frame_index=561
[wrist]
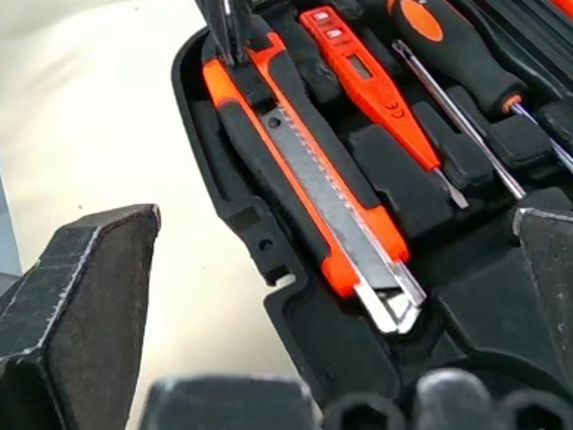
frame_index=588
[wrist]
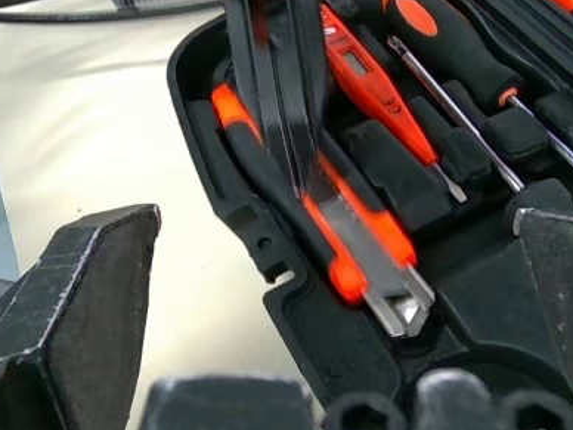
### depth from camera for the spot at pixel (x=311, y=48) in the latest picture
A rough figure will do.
Maybe 18 cm.

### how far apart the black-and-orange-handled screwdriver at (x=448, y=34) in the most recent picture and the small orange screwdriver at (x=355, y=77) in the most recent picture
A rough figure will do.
4 cm or so.

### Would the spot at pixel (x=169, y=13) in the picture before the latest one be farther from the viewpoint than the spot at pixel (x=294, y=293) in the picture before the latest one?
Yes

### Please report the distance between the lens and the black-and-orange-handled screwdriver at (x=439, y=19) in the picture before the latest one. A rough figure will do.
Approximately 25 cm.

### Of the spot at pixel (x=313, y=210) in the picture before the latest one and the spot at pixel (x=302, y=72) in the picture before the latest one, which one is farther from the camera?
The spot at pixel (x=302, y=72) in the picture before the latest one is more distant.

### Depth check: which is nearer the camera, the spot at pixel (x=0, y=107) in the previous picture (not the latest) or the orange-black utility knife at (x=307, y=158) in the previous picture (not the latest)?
the orange-black utility knife at (x=307, y=158) in the previous picture (not the latest)

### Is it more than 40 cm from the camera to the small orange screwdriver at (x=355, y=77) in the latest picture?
No

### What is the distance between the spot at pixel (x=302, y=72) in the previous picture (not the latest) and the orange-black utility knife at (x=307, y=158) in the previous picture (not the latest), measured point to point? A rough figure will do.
~6 cm

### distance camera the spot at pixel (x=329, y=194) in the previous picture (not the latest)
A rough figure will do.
The depth is 20 cm.

